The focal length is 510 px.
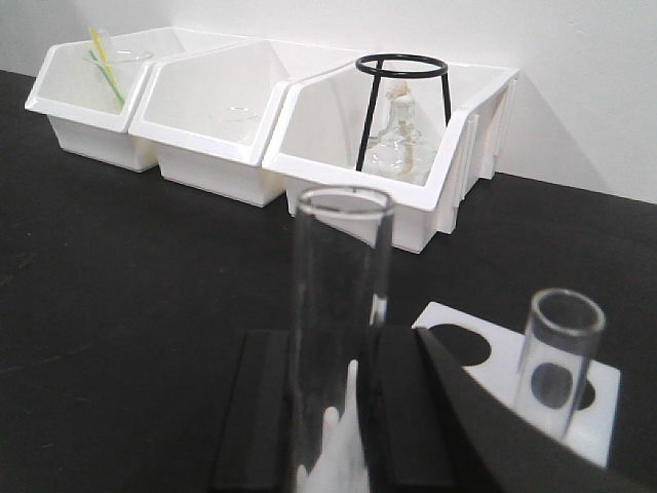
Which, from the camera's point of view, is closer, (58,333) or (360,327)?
(360,327)

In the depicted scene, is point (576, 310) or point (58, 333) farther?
point (58, 333)

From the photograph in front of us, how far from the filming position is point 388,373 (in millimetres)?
103

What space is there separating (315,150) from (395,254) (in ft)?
0.439

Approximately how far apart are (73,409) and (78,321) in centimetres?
7.6

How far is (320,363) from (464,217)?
0.394 meters

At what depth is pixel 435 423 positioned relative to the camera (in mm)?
91

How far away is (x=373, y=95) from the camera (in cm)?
43.1

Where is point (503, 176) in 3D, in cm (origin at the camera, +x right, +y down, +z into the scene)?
(19.2, -5.8, 56.4)

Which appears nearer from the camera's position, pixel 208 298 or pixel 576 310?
pixel 576 310

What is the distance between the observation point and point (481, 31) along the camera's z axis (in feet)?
1.715

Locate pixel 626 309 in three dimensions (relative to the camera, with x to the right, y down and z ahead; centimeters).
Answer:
(20.9, 5.7, 36.2)

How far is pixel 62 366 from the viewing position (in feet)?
0.990

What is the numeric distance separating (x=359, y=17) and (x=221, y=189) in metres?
0.258

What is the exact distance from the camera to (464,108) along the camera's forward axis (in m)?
0.389

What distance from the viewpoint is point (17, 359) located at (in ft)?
1.000

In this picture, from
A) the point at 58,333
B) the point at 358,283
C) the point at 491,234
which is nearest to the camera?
the point at 358,283

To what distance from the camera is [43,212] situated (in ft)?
1.553

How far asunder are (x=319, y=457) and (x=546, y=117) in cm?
49.9

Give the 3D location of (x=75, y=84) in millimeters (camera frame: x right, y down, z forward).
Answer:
(-292, -167, 593)

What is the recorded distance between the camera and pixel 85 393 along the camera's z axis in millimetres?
284

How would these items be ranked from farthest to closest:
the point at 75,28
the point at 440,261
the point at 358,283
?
the point at 75,28 → the point at 440,261 → the point at 358,283

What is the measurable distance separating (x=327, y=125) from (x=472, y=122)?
0.156m
